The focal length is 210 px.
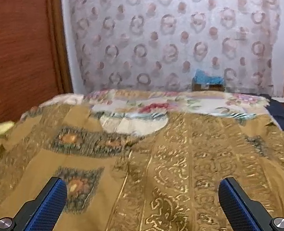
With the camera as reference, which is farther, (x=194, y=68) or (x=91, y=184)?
(x=194, y=68)

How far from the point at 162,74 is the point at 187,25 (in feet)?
1.94

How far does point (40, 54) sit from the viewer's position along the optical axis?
1.20 m

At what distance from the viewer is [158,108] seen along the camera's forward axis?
53.00 inches

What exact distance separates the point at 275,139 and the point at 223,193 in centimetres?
32.2

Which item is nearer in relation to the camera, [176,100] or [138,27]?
[176,100]

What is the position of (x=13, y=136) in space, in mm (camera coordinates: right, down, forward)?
(-301, 48, 429)

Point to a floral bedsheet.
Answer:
[161, 105]

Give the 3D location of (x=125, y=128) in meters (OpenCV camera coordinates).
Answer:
(-0.038, 0.029, 0.483)

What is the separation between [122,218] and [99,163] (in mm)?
143

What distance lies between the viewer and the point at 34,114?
0.50m

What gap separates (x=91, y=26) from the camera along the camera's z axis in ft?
7.09

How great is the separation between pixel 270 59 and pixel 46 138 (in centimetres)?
217.9

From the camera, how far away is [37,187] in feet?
1.00

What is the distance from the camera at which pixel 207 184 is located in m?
0.28

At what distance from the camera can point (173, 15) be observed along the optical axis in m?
1.96

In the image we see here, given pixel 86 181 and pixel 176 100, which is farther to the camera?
pixel 176 100

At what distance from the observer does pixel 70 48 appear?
230.0cm
